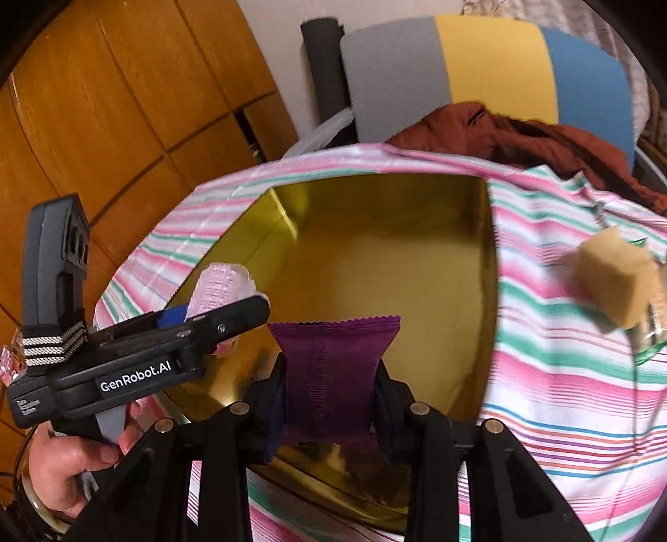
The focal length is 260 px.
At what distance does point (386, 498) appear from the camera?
0.388ft

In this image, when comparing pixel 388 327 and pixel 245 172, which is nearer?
pixel 388 327

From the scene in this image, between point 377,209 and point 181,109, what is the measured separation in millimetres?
913

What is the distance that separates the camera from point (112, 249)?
0.58m

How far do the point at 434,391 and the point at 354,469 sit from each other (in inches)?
2.96

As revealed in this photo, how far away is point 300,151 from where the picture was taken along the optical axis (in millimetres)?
614

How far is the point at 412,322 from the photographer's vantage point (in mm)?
192

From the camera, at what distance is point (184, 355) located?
0.308ft

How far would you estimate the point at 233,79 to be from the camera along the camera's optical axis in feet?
2.61

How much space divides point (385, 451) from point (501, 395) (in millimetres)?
115

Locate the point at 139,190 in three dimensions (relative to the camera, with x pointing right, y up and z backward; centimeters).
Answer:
(-61.5, 32.7, -62.6)

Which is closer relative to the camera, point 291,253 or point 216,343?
point 216,343

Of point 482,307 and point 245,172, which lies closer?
point 482,307

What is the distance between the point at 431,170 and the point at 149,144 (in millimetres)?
866

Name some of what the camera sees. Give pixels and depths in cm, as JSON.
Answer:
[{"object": "roller", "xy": [221, 288], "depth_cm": 17.4}, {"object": "purple snack packet", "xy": [332, 367], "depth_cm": 9.5}, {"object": "gold tray", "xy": [375, 259], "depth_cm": 24.6}]

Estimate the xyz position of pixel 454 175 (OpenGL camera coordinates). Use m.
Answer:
(0.125, 0.113, -0.210)

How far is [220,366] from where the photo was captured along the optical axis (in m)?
0.22

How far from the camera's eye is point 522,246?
7.72 inches
